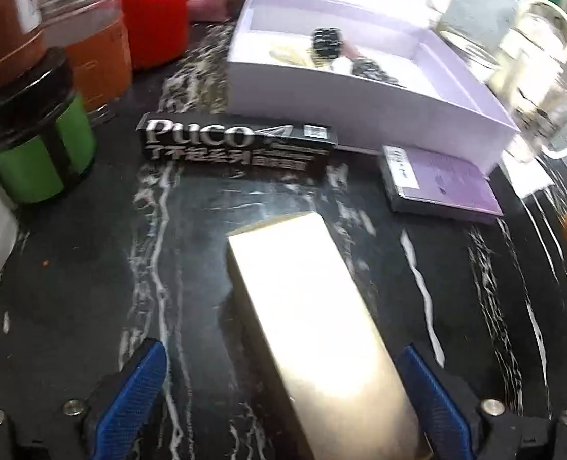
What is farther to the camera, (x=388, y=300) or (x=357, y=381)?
(x=388, y=300)

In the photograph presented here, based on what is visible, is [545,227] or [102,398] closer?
[102,398]

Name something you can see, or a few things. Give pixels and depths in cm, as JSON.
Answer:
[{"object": "green jar", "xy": [38, 155], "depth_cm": 12.8}, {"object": "gold box", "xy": [322, 343], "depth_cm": 9.1}, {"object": "black Puco box", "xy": [236, 145], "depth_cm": 17.6}, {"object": "purple flat box", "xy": [439, 181], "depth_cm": 18.8}]

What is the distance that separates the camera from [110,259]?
0.465 feet

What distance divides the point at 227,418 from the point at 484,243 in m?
0.194

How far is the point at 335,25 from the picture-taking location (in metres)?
0.313

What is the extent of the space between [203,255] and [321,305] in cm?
7.6

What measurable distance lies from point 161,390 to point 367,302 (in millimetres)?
106

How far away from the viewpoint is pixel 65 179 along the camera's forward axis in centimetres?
15.2

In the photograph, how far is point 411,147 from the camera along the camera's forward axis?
20.7 centimetres

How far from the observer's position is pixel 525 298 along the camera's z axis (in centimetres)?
16.7

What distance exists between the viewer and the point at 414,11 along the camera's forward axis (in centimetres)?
30.0

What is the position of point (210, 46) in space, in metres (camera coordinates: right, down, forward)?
(-0.078, -0.201, 0.290)

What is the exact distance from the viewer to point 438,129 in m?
0.193

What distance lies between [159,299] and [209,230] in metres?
0.045

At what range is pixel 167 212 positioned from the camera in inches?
6.41

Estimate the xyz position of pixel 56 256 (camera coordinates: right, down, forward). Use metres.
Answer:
(-0.124, 0.012, 0.137)

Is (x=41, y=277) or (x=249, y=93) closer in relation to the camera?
(x=41, y=277)
